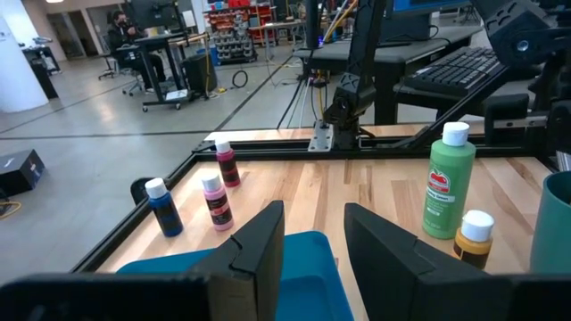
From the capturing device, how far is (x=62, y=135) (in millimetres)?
3643

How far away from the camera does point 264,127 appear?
3.059 metres

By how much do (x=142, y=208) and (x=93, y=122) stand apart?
13.911ft

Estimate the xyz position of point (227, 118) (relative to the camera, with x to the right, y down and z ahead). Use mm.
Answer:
(-724, -541, 3477)

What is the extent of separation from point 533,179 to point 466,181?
237 mm

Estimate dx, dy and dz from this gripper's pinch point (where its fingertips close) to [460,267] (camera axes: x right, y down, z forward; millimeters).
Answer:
(26, 3, -49)

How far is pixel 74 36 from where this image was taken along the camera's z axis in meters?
5.534

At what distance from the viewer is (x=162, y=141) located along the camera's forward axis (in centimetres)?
313.5

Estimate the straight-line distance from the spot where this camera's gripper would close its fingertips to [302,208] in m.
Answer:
0.402

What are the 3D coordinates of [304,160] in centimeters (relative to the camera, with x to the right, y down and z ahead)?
(3.7, -0.5, 65.3)

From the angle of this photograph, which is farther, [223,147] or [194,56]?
[194,56]

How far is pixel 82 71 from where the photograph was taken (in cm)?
595.0

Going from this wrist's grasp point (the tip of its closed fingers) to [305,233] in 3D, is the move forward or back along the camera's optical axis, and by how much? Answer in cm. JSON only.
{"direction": "forward", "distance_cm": 24.6}

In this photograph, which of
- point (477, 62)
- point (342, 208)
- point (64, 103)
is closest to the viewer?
point (342, 208)

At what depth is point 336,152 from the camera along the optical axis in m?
0.631

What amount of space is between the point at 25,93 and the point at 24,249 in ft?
13.076

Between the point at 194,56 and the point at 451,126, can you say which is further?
the point at 194,56

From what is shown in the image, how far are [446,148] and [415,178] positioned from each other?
0.643ft

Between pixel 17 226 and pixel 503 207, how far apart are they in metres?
2.854

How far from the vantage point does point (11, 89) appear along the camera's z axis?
4.387m

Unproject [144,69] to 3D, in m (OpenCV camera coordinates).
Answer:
(-2.023, -1.321, 4.028)

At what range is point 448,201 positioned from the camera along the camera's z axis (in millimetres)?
373

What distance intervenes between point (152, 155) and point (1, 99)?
11.433 feet

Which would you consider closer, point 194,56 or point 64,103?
point 194,56

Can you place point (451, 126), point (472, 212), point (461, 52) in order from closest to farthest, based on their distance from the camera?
point (472, 212)
point (451, 126)
point (461, 52)

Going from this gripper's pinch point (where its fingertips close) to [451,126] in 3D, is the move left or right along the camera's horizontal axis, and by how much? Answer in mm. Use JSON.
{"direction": "right", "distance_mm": 187}

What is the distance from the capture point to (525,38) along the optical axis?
34.6 centimetres
